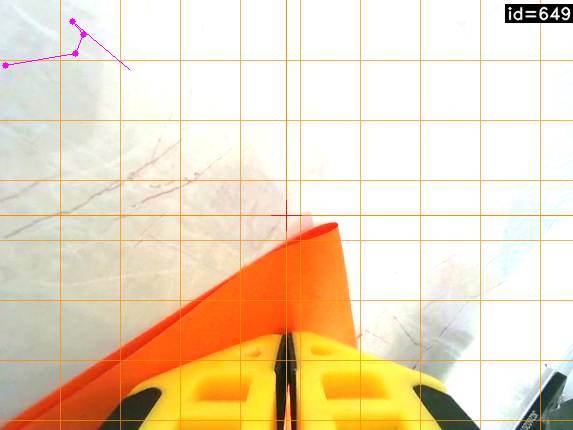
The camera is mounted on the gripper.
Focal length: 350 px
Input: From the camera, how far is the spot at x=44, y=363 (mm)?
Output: 57 mm
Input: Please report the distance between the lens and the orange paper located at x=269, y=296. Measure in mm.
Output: 82 mm
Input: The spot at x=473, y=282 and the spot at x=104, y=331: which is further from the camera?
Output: the spot at x=473, y=282
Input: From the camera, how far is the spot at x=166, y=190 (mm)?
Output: 61 mm
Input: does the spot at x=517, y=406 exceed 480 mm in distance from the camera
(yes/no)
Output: no
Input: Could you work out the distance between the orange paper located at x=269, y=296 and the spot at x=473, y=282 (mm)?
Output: 123 mm
